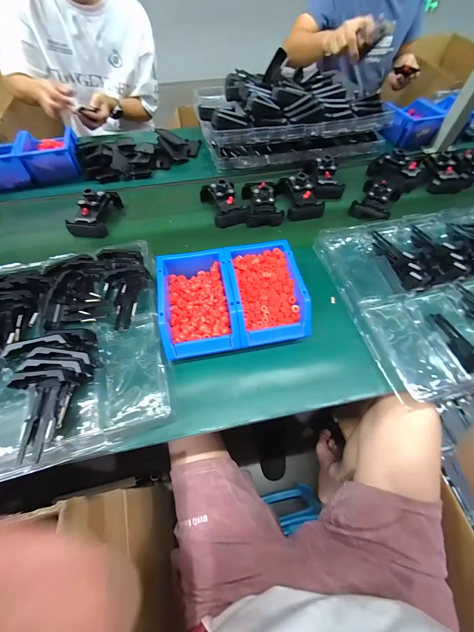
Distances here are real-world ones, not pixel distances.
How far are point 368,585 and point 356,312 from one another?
0.417 m

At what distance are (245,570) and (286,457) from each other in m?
0.646

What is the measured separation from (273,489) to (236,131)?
120.5 cm

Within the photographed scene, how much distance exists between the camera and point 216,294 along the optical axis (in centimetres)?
46.2

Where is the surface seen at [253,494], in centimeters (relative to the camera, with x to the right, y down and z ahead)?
(3.5, 37.2, 53.8)

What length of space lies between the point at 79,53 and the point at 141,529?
1437mm

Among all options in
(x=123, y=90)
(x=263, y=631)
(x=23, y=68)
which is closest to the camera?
(x=263, y=631)

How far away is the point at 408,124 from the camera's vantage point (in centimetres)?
77.2

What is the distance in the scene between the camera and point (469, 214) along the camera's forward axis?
0.628 m

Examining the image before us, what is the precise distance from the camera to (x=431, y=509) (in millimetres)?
398

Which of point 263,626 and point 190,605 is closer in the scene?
point 263,626

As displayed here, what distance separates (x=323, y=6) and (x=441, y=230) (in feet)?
3.335

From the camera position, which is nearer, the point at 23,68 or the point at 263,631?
the point at 263,631

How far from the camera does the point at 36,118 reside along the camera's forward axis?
41.55 inches

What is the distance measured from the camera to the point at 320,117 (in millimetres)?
691

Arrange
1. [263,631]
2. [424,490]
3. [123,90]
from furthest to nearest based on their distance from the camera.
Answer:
[123,90] → [424,490] → [263,631]

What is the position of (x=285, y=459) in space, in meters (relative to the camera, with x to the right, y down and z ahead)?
(0.194, 0.569, 1.024)

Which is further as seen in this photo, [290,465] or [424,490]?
[290,465]

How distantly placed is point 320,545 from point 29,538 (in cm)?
51.5

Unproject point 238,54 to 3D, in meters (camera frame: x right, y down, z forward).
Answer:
(0.005, -1.195, 1.179)

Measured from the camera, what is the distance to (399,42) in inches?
41.07

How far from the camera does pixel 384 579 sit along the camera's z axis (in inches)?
14.76

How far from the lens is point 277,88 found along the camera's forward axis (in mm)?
673
